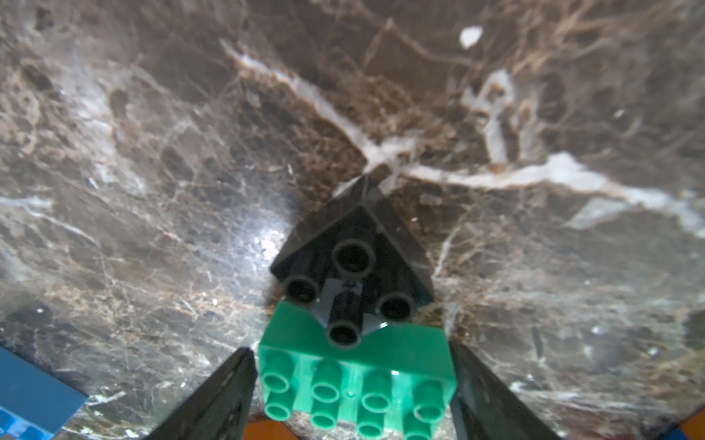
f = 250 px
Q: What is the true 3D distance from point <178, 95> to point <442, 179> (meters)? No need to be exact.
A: 0.08
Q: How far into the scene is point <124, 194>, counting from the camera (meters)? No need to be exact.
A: 0.08
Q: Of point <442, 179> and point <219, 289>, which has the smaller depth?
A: point <442, 179>
